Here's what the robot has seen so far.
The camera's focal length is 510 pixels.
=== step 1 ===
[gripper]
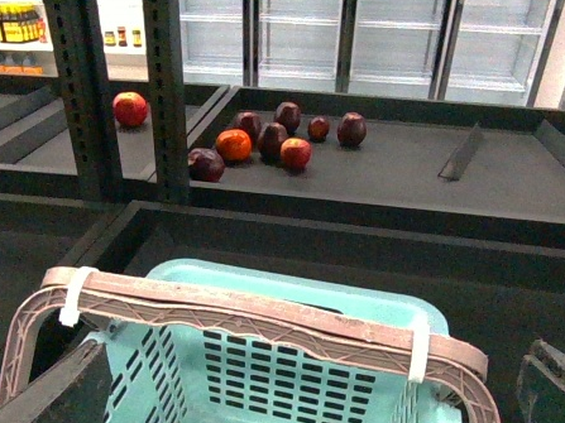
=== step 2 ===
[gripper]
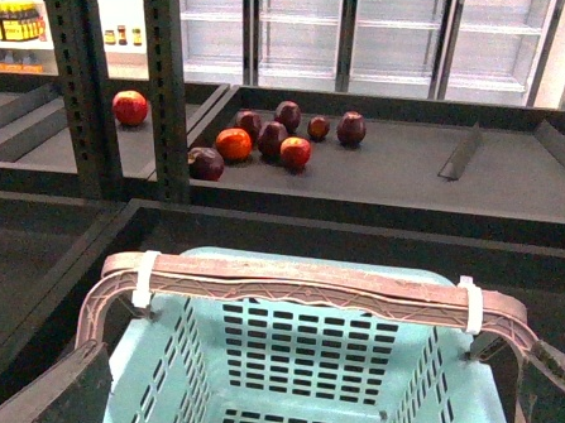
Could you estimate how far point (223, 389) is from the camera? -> 23.5 inches
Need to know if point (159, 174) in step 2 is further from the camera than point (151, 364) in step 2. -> yes
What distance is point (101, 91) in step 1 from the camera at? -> 34.4 inches
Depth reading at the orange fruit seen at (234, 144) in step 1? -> 50.0 inches
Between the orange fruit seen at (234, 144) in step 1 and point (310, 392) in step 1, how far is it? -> 32.8 inches
